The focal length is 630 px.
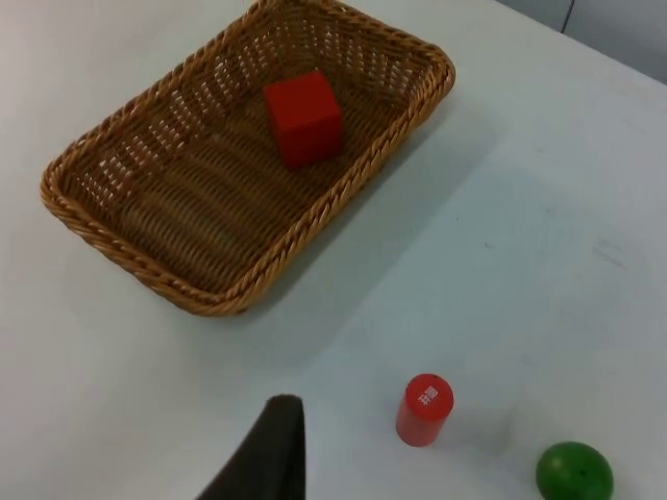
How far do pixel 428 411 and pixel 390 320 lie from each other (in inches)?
4.17

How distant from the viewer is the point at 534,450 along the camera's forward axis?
0.41 m

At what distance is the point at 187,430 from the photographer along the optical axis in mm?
424

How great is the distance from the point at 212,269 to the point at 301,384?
0.11 metres

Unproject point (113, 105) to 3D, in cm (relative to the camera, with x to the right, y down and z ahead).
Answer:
(-19.6, -14.6, 57.2)

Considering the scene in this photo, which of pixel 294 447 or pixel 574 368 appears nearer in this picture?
pixel 294 447

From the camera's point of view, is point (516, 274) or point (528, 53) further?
point (528, 53)

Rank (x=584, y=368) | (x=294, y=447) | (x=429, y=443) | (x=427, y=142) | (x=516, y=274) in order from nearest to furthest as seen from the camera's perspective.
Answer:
(x=294, y=447) → (x=429, y=443) → (x=584, y=368) → (x=516, y=274) → (x=427, y=142)

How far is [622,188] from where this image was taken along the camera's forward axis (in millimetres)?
520

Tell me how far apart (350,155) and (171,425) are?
25.3 centimetres

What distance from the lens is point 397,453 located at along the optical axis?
41.5 cm

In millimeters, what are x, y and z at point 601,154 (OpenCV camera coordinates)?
(226, -96, 538)

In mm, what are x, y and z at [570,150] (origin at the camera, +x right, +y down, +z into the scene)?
(201, -100, 541)

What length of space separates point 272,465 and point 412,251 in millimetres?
412

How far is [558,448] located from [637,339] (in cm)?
12.1

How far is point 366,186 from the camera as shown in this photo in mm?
523

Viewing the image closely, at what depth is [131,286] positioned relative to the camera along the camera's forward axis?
0.48 m

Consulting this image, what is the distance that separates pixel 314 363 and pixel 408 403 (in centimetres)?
9.6

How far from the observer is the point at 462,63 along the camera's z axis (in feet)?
1.95

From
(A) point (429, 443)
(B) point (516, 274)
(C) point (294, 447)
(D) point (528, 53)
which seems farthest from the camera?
(D) point (528, 53)

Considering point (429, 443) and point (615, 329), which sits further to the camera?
point (615, 329)

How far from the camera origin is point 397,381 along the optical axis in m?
0.44

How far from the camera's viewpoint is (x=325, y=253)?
1.615ft
